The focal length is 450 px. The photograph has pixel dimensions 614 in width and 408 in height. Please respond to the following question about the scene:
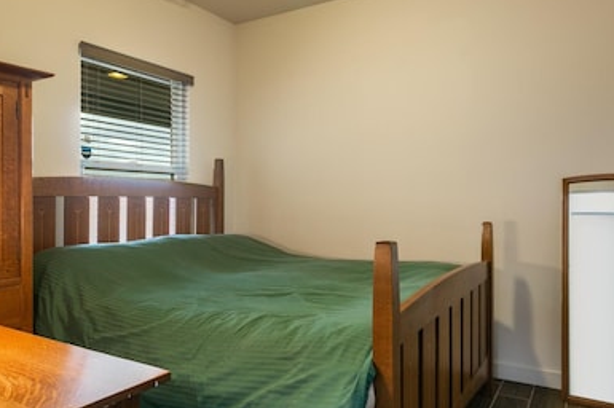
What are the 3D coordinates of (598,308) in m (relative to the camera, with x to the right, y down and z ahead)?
(1.64, 0.58, 2.43)

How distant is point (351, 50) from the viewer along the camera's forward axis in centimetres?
338

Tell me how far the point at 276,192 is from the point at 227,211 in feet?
1.50

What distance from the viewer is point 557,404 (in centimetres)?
242

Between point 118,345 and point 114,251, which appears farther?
point 114,251

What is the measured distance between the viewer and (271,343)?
61.6 inches

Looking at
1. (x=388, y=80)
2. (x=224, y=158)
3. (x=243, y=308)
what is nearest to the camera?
(x=243, y=308)

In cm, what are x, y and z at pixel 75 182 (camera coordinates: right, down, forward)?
(-135, -13, 278)

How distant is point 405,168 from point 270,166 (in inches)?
46.6

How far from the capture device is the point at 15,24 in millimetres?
2560

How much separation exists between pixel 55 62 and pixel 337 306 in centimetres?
217

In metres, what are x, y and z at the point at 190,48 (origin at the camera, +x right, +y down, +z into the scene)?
(-0.88, -1.19, 3.55)

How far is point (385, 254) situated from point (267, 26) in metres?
3.02

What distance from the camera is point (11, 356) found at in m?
1.27

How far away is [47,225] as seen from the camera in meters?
2.64

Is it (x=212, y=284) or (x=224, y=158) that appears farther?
(x=224, y=158)

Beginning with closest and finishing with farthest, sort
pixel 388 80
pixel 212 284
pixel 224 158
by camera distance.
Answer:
1. pixel 212 284
2. pixel 388 80
3. pixel 224 158

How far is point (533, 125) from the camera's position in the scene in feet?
8.83

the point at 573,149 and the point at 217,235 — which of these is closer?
the point at 573,149

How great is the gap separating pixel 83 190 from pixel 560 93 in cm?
291

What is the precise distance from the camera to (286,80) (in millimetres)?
3704

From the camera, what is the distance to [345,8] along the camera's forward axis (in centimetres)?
341

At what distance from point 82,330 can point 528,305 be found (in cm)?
243
